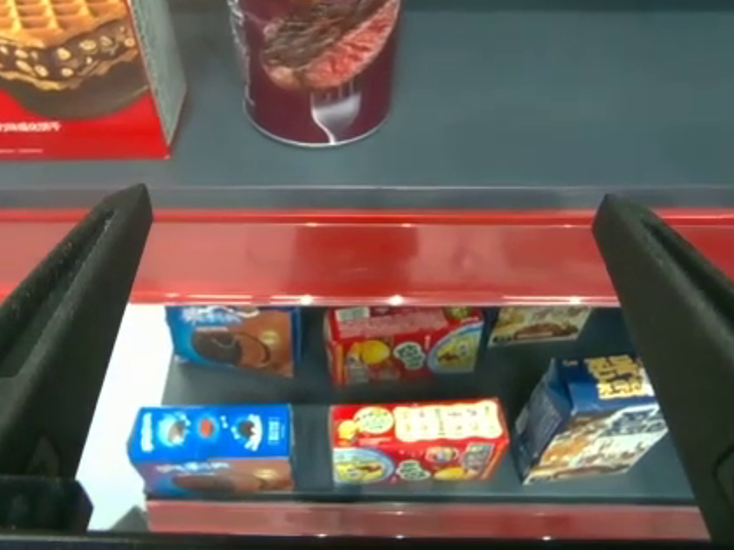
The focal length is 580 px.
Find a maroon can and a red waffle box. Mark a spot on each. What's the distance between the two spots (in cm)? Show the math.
Maroon can: pixel (313, 27), depth ≈ 19.2 cm
Red waffle box: pixel (21, 37), depth ≈ 18.7 cm
Difference across the image ≈ 9.6 cm
Depth difference = 19.2 - 18.7 = 0.5 cm
Distance = √(difference across the image² + depth difference²) = √(9.6² + 0.5²) = 9.6 cm
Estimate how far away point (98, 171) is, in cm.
22.3
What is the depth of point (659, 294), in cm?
10.3
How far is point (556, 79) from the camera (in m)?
0.258
